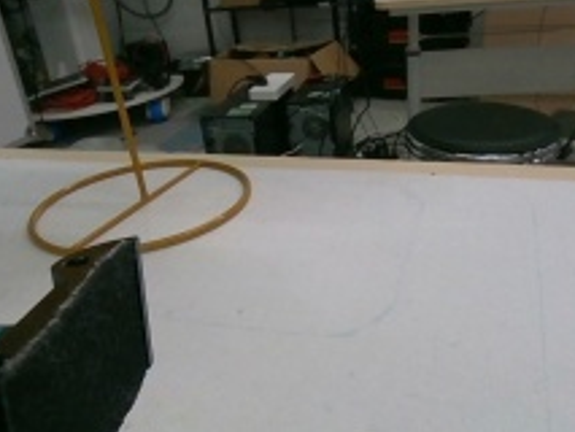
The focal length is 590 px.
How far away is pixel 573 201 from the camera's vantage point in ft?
1.22

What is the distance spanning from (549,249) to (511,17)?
7.184 ft

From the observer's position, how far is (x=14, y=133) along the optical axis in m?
2.39

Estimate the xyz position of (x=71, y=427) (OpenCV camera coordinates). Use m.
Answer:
(-0.027, 0.027, 0.074)

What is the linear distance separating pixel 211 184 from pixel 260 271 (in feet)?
0.47

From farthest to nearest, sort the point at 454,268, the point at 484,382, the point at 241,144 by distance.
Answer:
the point at 241,144
the point at 454,268
the point at 484,382

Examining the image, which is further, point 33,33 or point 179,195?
point 33,33

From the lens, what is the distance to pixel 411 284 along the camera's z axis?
30.7 centimetres

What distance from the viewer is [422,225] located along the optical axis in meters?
0.37

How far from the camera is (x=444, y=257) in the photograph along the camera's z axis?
32.8cm

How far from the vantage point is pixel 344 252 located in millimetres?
345

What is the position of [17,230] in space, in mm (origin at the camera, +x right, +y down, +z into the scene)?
(-189, 11, 424)

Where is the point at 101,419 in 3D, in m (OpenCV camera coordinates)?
(-0.026, 0.029, 0.083)

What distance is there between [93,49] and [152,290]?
2.99m

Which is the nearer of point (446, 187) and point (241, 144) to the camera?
point (446, 187)

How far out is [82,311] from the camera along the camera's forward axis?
79 millimetres

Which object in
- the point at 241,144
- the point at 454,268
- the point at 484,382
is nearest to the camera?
the point at 484,382

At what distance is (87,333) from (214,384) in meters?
0.18

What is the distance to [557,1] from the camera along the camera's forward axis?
1318 mm

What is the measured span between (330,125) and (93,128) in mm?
1526

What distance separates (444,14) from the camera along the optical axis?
2.53 metres

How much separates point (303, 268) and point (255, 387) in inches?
3.86

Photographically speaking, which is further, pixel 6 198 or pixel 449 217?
pixel 6 198
